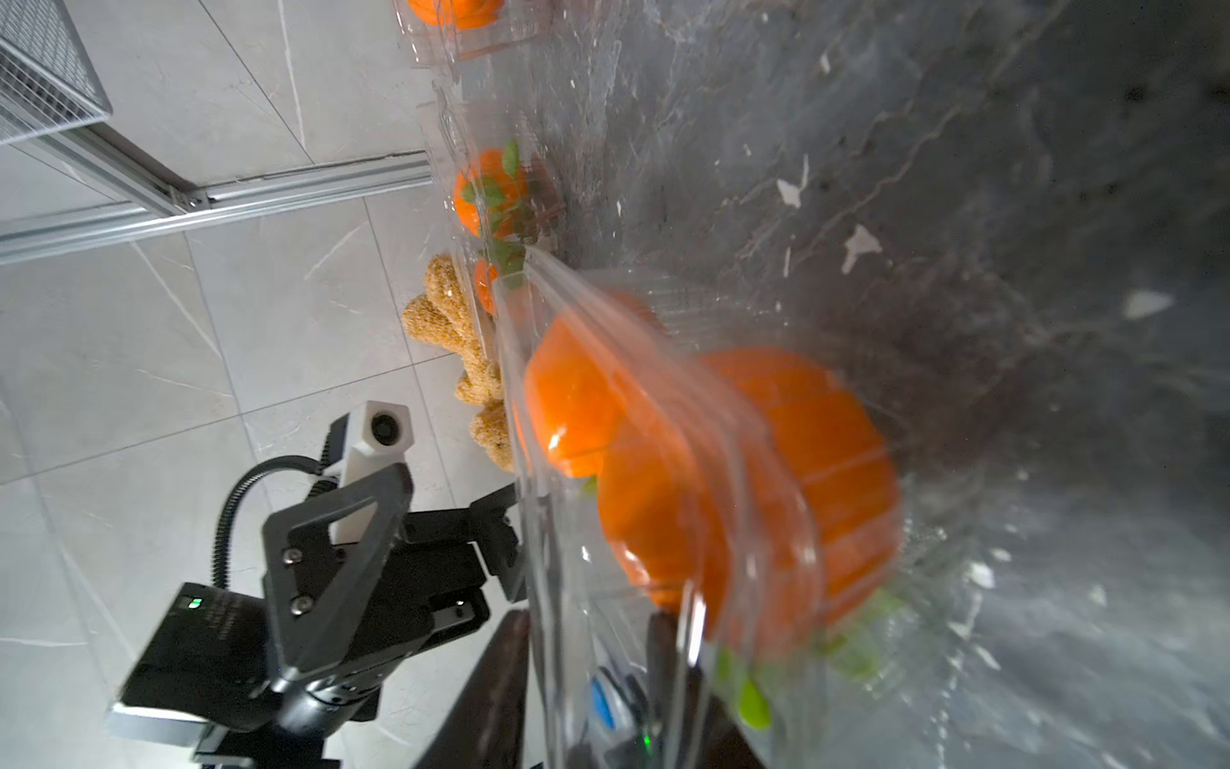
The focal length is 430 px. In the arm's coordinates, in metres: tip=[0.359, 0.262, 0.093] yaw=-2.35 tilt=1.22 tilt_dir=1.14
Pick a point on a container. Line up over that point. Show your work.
Container: at (642, 623)
Going straight down, the gripper lands at: (875, 509)
Gap right in the picture ≈ 0.004 m
Gap up in the picture ≈ 0.008 m, ignoring height (the point only appears below the landing spot because of the viewpoint)
Picture right, in the arm's axes = (cos(yaw), sin(yaw)) = (cos(-2.35), sin(-2.35)) = (-0.703, -0.711)
Picture up, in the arm's axes = (-sin(yaw), cos(yaw)) = (0.711, -0.703)
Move = gap right * picture right + gap up * picture up = 0.004 * (-0.703, -0.711) + 0.008 * (0.711, -0.703) = (0.003, -0.008) m
Target = tip + move = (0.359, 0.262) + (0.003, -0.008) = (0.362, 0.254) m
Length of the move = sqrt(0.003^2 + (-0.008)^2) = 0.009 m
Already lined up (within 0.02 m)? 0.009 < 0.02, so yes
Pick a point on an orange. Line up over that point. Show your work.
Orange: at (497, 185)
Going straight down, the gripper lands at: (875, 509)
Gap right in the picture ≈ -0.283 m
Gap up in the picture ≈ -0.019 m, ignoring height (the point only appears above the landing spot because of the viewpoint)
Picture right, in the arm's axes = (cos(yaw), sin(yaw)) = (cos(-2.35), sin(-2.35)) = (-0.703, -0.711)
Picture up, in the arm's axes = (-sin(yaw), cos(yaw)) = (0.711, -0.703)
Move = gap right * picture right + gap up * picture up = -0.283 * (-0.703, -0.711) + (-0.019) * (0.711, -0.703) = (0.185, 0.215) m
Target = tip + move = (0.359, 0.262) + (0.185, 0.215) = (0.544, 0.477) m
Length of the move = sqrt(0.185^2 + 0.215^2) = 0.284 m
Already lined up (within 0.02 m)? 0.284 >= 0.02, so no
